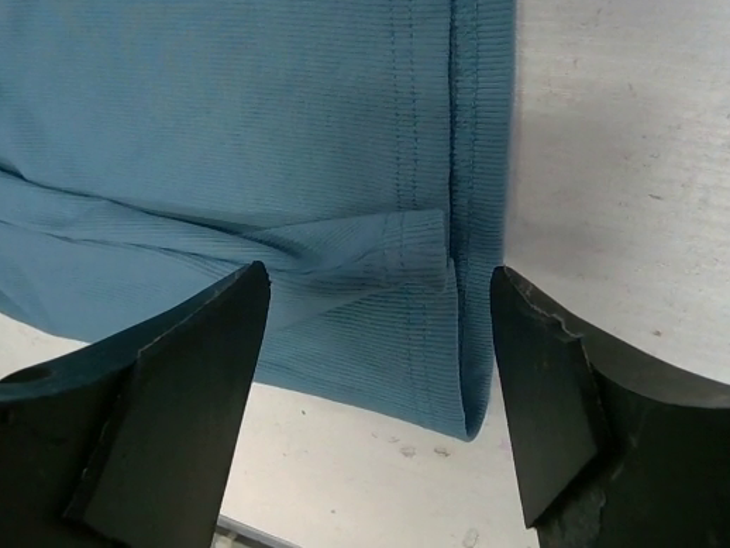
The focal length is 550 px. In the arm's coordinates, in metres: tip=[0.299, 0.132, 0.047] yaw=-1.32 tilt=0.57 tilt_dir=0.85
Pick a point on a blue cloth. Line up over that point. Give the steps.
Blue cloth: at (217, 72)
Spot straight below the gripper: (407, 241)
Gap right in the picture ≈ -0.068 m
Gap up in the picture ≈ 0.045 m
Picture right, in the arm's axes = (cos(yaw), sin(yaw)) = (cos(-1.32), sin(-1.32)) = (0.248, -0.969)
Picture up, in the arm's axes = (-sin(yaw), cos(yaw)) = (0.969, 0.248)
Move = gap right · picture right + gap up · picture up = -0.068 · (0.248, -0.969) + 0.045 · (0.969, 0.248) = (0.027, 0.077) m
Goal = tip + move = (0.299, 0.132) + (0.027, 0.077) = (0.326, 0.209) m
Length of the move = √(0.027² + 0.077²) = 0.082 m
Lined up before the move (within 0.02 m)? 0.082 ≥ 0.02, so no
